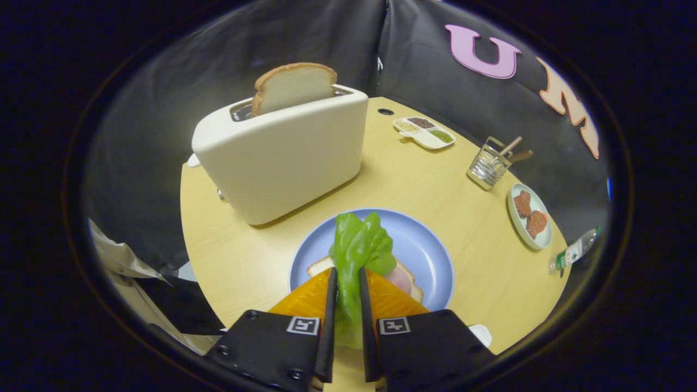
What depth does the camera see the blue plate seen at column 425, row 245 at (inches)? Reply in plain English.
The depth is 9.2 inches.
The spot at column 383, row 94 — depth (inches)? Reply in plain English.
Somewhere near 28.4 inches.
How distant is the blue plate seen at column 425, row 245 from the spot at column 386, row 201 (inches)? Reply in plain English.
Looks like 4.2 inches.
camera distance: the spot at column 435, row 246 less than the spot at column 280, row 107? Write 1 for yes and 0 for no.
0
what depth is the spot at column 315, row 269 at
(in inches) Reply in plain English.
Approximately 7.6 inches.
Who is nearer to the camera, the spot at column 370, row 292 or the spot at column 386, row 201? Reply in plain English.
It looks like the spot at column 370, row 292 is nearer.
